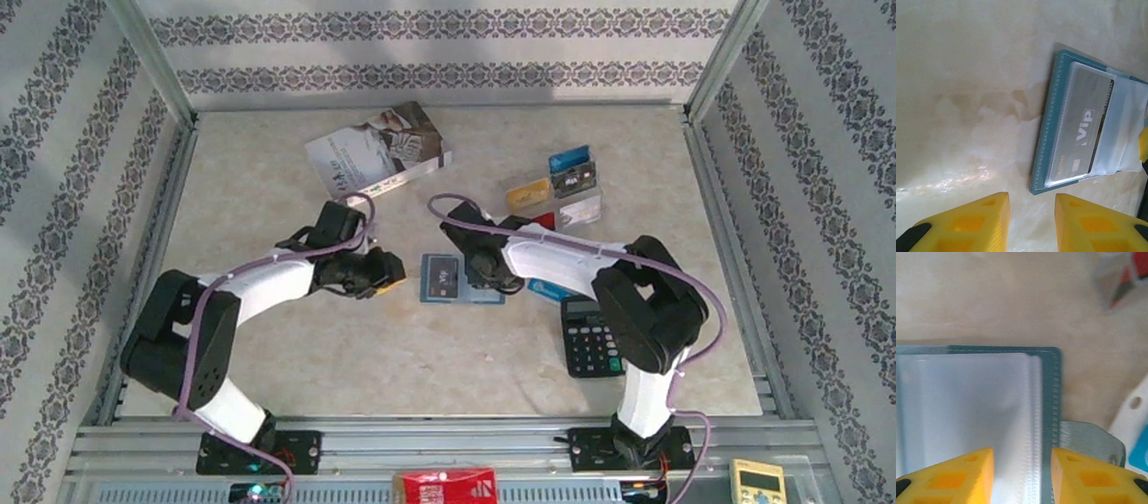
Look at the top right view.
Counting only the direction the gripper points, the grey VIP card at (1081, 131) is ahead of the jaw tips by 7.7 centimeters.
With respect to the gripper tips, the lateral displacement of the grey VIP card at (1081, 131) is 3.9 centimeters right.
